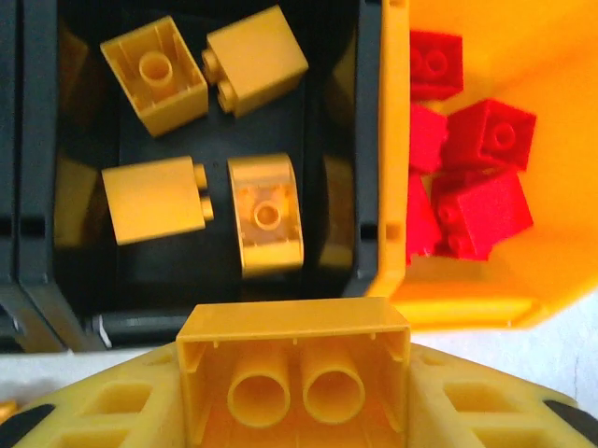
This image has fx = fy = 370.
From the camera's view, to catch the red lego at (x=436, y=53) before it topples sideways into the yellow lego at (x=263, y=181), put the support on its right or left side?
left
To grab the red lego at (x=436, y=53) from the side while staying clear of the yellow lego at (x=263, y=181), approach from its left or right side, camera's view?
right
